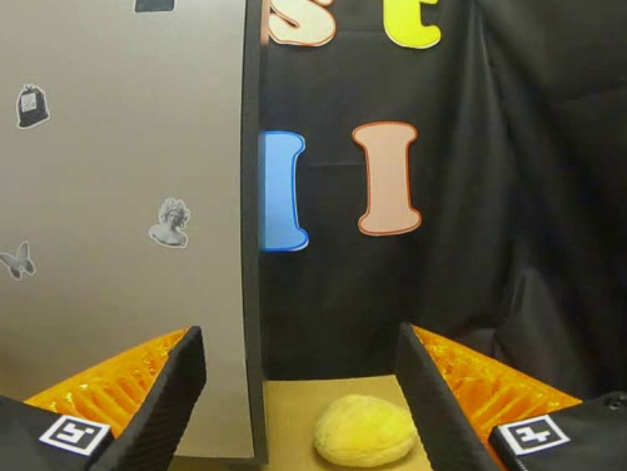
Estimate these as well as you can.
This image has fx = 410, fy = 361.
the spot at pixel (381, 95) depth (millimeters):
960
the spot at pixel (563, 366) depth estimate (millimeters):
740
camera range to the spot at pixel (438, 198) (millimeters):
1003
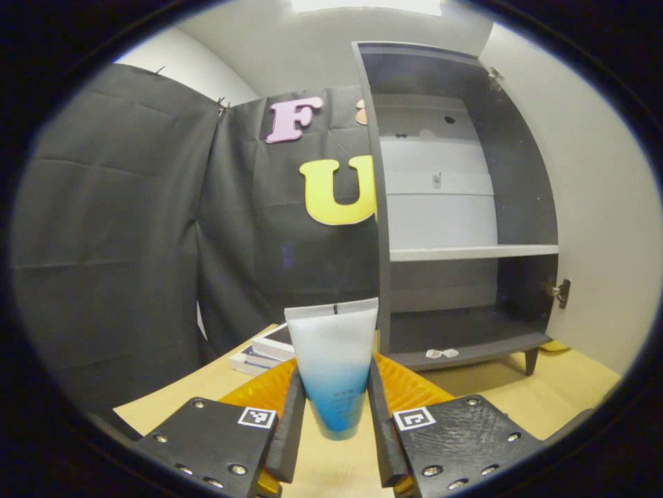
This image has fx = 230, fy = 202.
the spot at pixel (487, 211) depth (millimeters):
290
the spot at pixel (213, 182) depth estimate (millimeters):
509
camera range to the spot at pixel (164, 285) (millimeters):
383
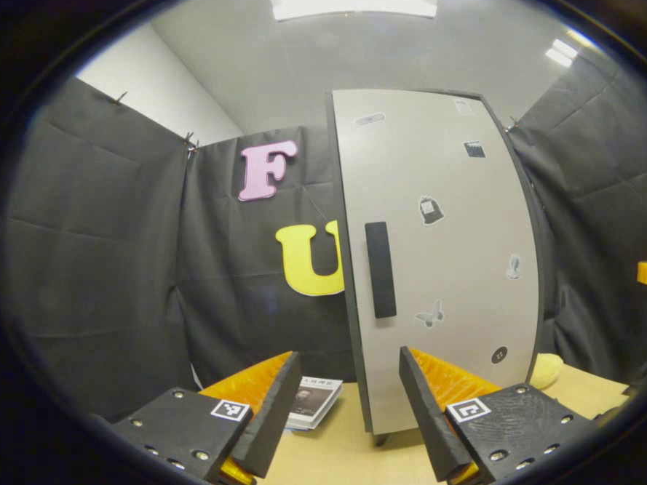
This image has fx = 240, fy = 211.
the spot at pixel (306, 286) depth (millimeters):
555
the spot at pixel (239, 112) depth estimate (millimeters):
1068
camera range to the spot at pixel (195, 368) (millimeters):
382
